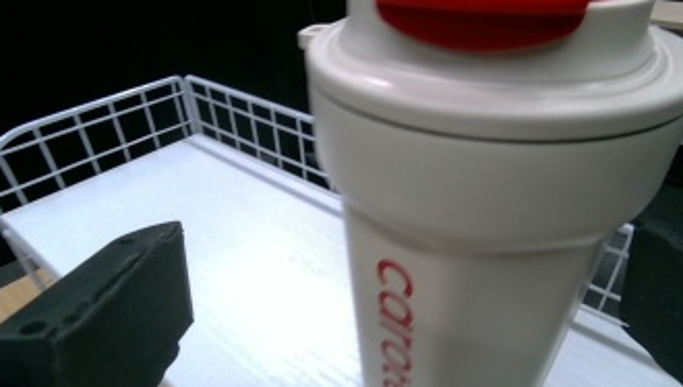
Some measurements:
As far as I can tell, the surface at <241, 207> is 29 centimetres from the camera.
The estimated depth of the surface at <282, 303> from the camera is 22 centimetres.
The surface at <220, 197> lies at roughly 30 centimetres from the camera.
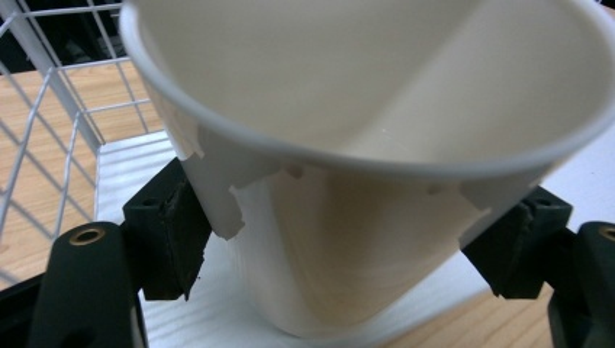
As far as I can tell, the surface at <492, 309> is 14 centimetres from the camera.
The estimated depth of the surface at <519, 318> from the camera is 14 centimetres.
The surface at <102, 205> lies at roughly 16 centimetres from the camera.
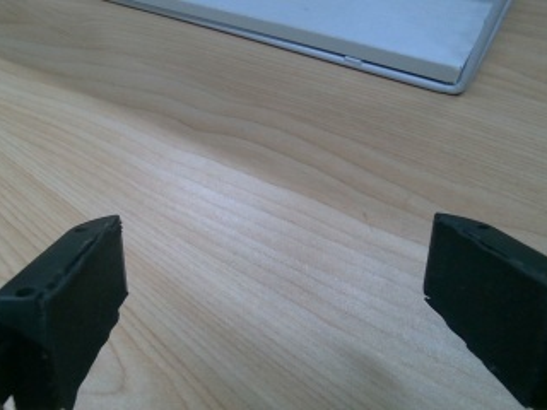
As far as I can tell, the surface at <11, 262> is 14 centimetres from the camera.
The estimated depth of the surface at <523, 205> from the camera is 16 centimetres.
The surface at <45, 354> lies at roughly 6 centimetres from the camera.
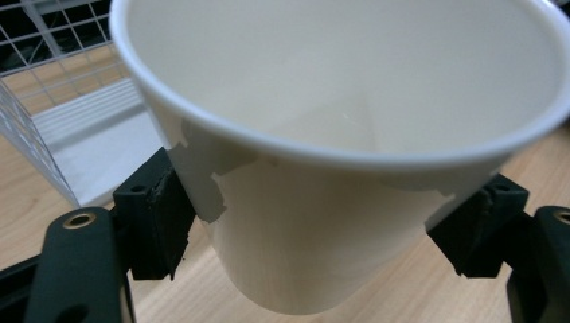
As far as I can tell, the surface at <77, 81> is 36 centimetres from the camera.
The estimated depth of the surface at <57, 191> from the camera is 26 centimetres.
The surface at <152, 291> lies at roughly 20 centimetres from the camera.
